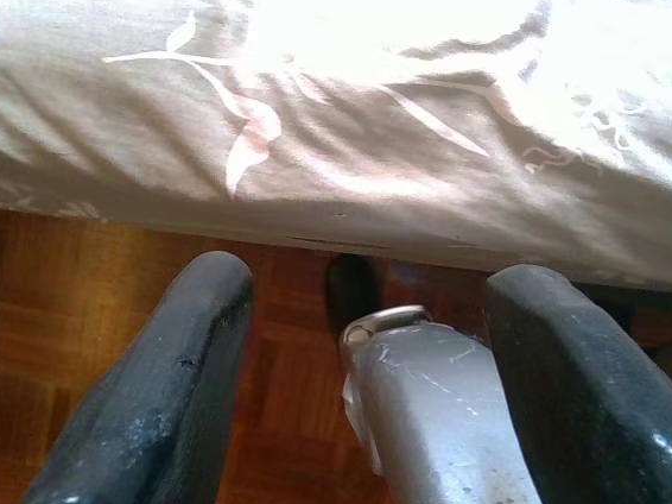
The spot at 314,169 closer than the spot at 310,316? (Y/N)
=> Y
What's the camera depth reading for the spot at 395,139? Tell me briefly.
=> 23.5 centimeters from the camera.
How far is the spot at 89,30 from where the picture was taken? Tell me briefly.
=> Estimated at 23.2 centimeters.
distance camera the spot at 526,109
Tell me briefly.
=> Roughly 22.6 centimeters.
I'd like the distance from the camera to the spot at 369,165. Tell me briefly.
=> Approximately 24.2 centimeters.
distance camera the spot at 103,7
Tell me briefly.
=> About 23.1 centimeters from the camera.
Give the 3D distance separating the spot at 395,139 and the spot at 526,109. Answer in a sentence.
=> It comes to 6.3 centimeters.
